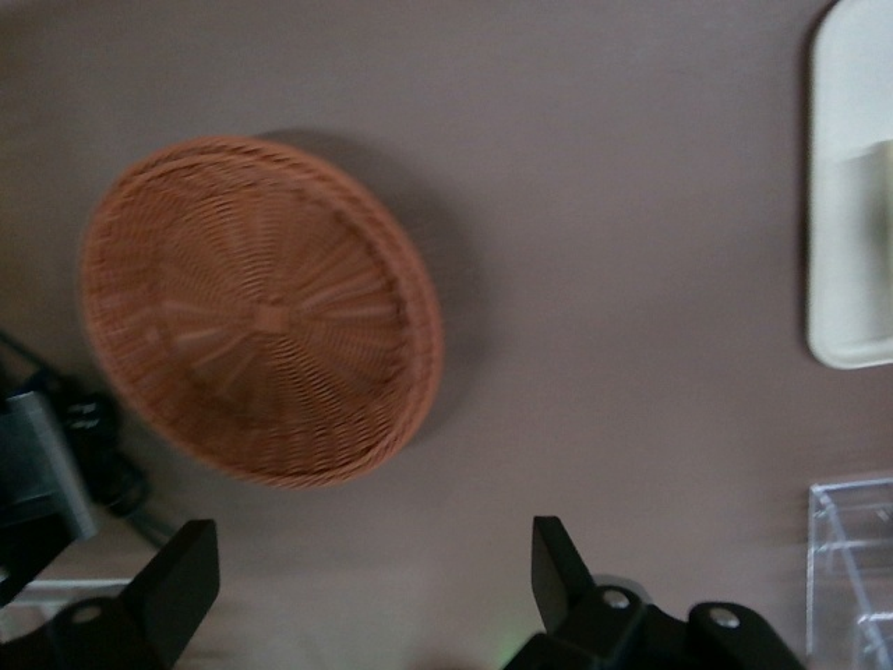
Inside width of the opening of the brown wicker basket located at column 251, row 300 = 27.2 cm
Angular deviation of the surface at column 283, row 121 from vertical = 90°
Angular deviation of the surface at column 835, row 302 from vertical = 88°
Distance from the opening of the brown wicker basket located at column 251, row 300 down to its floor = 4.3 cm
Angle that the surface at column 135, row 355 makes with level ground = 59°
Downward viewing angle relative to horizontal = 66°
